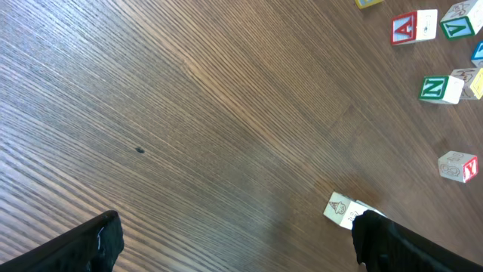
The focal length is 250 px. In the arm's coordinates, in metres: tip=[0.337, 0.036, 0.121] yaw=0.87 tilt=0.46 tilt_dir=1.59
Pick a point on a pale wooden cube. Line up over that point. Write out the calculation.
Pale wooden cube: pixel (441, 89)
Spot straight below the gripper: (187, 151)
Gap right in the picture ≈ 0.296 m
Gap up in the picture ≈ 0.061 m
Picture right, in the arm's axes = (cos(yaw), sin(yaw)) = (cos(0.87), sin(0.87)) = (0.645, 0.764)
Picture up, in the arm's axes = (-sin(yaw), cos(yaw)) = (-0.764, 0.645)
Move = gap right × picture right + gap up × picture up = 0.296 × (0.645, 0.764) + 0.061 × (-0.764, 0.645) = (0.144, 0.265) m
New position = tip + move = (0.337, 0.036) + (0.144, 0.265) = (0.481, 0.301) m
Length of the move = √(0.144² + 0.265²) = 0.302 m
Lined up already (within 0.02 m)? 0.302 ≥ 0.02, so no
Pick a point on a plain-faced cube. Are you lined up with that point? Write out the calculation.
Plain-faced cube: pixel (470, 75)
Spot straight below the gripper: (187, 151)
Gap right in the picture ≈ 0.349 m
Gap up in the picture ≈ 0.080 m
Picture right, in the arm's axes = (cos(yaw), sin(yaw)) = (cos(0.87), sin(0.87)) = (0.645, 0.764)
Picture up, in the arm's axes = (-sin(yaw), cos(yaw)) = (-0.764, 0.645)
Move = gap right × picture right + gap up × picture up = 0.349 × (0.645, 0.764) + 0.080 × (-0.764, 0.645) = (0.164, 0.318) m
New position = tip + move = (0.337, 0.036) + (0.164, 0.318) = (0.501, 0.354) m
Length of the move = √(0.164² + 0.318²) = 0.358 m
Lined up (within 0.02 m)? 0.358 ≥ 0.02, so no
